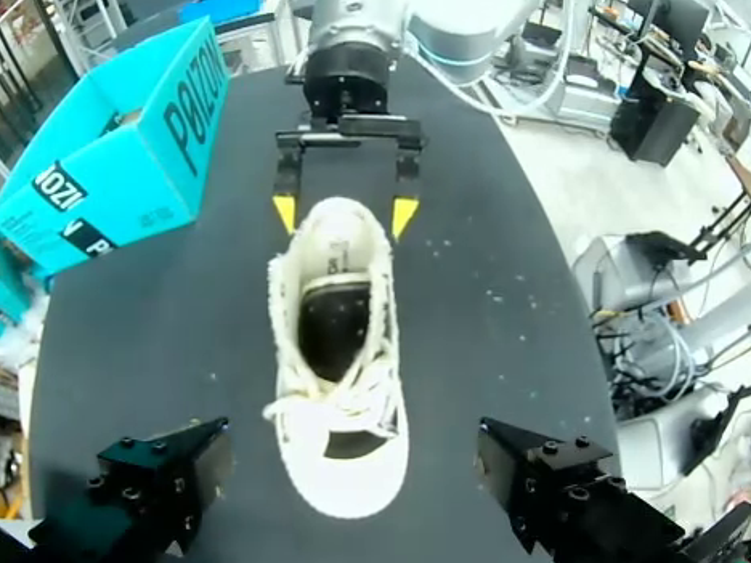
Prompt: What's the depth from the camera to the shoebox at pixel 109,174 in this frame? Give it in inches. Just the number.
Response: 10.3

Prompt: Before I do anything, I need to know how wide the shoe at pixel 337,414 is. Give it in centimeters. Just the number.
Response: 7.2

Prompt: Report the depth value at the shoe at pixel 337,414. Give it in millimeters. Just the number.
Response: 194

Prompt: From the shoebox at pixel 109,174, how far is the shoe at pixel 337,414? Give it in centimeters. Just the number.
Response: 31.9

